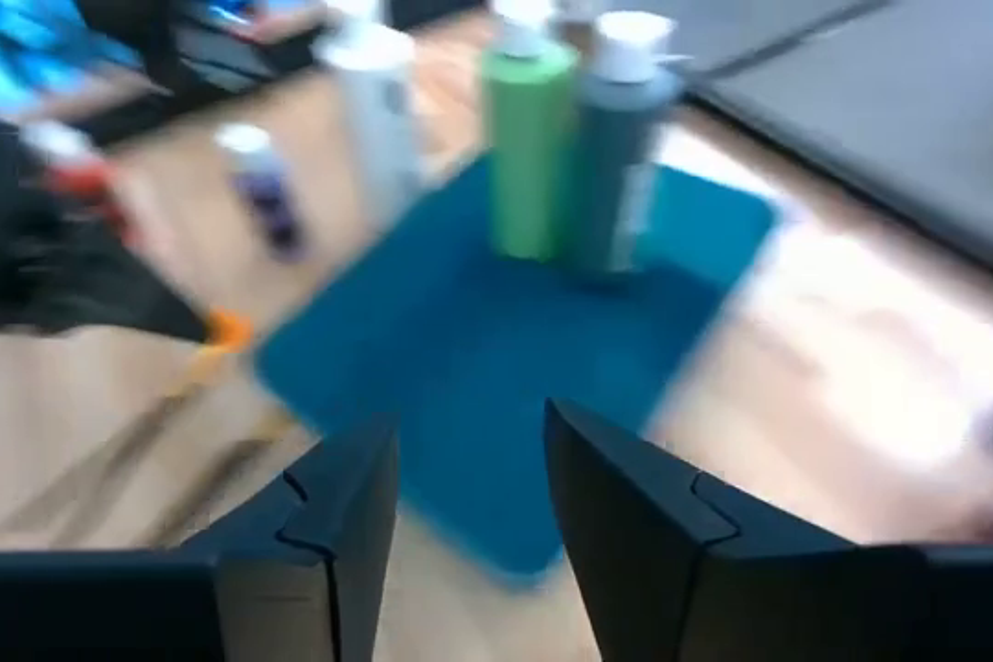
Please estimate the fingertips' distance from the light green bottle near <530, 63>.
Roughly 10.3 in.
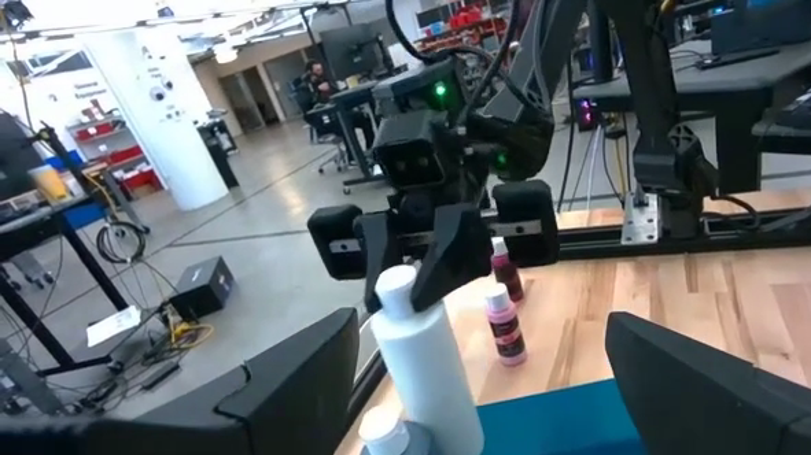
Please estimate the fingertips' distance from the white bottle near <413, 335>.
Roughly 6.7 in.
